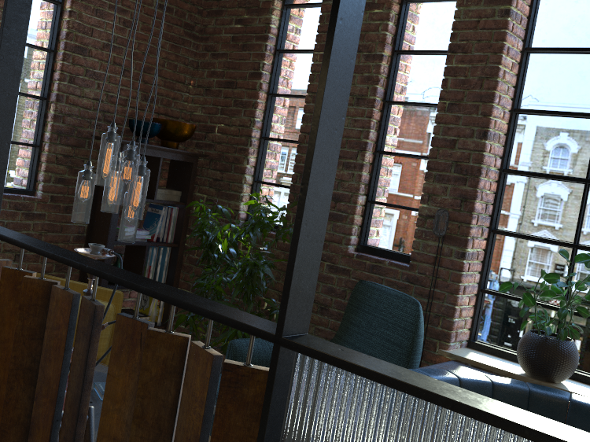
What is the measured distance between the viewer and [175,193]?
4.86 metres

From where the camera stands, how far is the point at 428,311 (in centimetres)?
395

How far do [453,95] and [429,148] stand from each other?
361 mm

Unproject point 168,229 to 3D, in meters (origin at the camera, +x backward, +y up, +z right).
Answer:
(-4.86, -0.06, -0.90)

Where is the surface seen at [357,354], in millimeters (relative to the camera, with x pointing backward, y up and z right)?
(-777, -146, 68)

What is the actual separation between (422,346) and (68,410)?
2.81 metres

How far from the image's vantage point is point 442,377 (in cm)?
330

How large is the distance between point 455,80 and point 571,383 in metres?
1.68

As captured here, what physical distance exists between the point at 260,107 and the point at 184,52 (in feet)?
2.55

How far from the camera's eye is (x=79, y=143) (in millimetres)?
4467

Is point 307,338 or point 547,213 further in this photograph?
point 547,213

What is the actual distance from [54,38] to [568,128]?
10.2 feet

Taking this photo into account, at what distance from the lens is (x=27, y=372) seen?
3.67ft

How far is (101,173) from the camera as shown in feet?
9.16

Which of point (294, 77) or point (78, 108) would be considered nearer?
point (78, 108)

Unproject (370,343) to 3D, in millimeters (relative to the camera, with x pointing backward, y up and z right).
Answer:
(-3785, -651, 400)

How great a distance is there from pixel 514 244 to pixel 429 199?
1.70 ft

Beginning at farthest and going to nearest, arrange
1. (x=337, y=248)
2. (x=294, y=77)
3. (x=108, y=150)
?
(x=294, y=77) → (x=337, y=248) → (x=108, y=150)

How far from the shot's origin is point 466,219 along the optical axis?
386cm

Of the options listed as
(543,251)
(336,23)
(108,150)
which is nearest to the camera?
(336,23)

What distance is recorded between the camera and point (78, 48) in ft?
14.2

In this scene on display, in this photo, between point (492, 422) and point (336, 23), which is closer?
point (492, 422)

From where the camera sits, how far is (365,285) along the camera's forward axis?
4.04 metres
